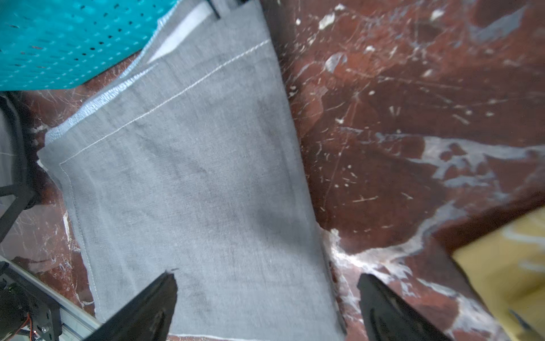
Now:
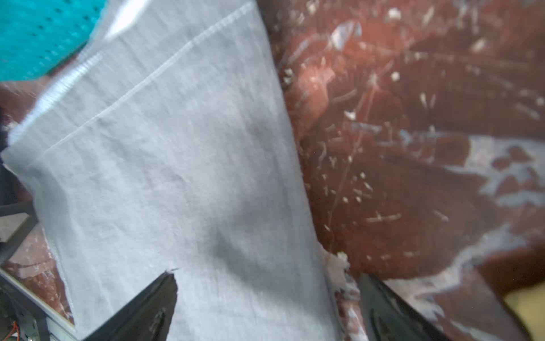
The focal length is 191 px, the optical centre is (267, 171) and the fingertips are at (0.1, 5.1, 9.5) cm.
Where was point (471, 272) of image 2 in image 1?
[429, 238]
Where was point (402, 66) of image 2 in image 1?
[376, 86]
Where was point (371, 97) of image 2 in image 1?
[355, 108]
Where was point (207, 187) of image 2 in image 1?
[227, 177]
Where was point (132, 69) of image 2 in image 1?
[171, 84]
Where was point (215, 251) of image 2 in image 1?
[231, 230]
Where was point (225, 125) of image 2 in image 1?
[245, 128]
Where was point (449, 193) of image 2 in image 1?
[411, 179]
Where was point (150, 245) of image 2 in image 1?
[175, 227]
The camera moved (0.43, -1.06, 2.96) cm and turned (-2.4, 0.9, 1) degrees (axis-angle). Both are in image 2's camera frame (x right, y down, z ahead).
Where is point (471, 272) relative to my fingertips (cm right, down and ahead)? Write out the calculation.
Match in image 1: (429, 238)
Lens distortion: small
Without the rotation = (429, 238) rotated by (2.4, -0.9, -1) degrees = (423, 226)
Disparity in x = 423 - 471 = -48 px
Pixels from centre = 423 - 267 = 156 px
Depth = (focal length × move right - pixels from centre × move ahead) / disparity = (191 × 0.43 - 156 × 2.96) / (-48) = (82.13 - 461.76) / (-48) = -379.63 / (-48) = 7.9 cm
Right of the camera ≈ 8.5 cm
Down from the camera ≈ 3.9 cm
From the fingertips = (right, down, depth) - fingertips = (8.5, 3.9, 7.9) - (0.1, 5.1, 9.5) = (8.4, -1.2, -1.6) cm
Between the fingers? no
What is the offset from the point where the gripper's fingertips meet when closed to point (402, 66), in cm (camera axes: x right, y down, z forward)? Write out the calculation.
Match in image 1: (376, 86)
Lens distortion: small
Without the rotation = (376, 86) rotated by (2.4, -0.9, -1) degrees = (373, 75)
Disparity in x = 373 - 402 = -29 px
Pixels from centre = 373 - 267 = 106 px
Depth = (focal length × move right - pixels from centre × move ahead) / disparity = (191 × 0.43 - 106 × 2.96) / (-29) = (82.13 - 313.76) / (-29) = -231.63 / (-29) = 8.0 cm
Right of the camera ≈ 5.7 cm
Down from the camera ≈ -4.1 cm
From the fingertips = (right, down, depth) - fingertips = (5.7, -4.1, 8.0) - (0.1, 5.1, 9.5) = (5.6, -9.2, -1.5) cm
Between the fingers? no
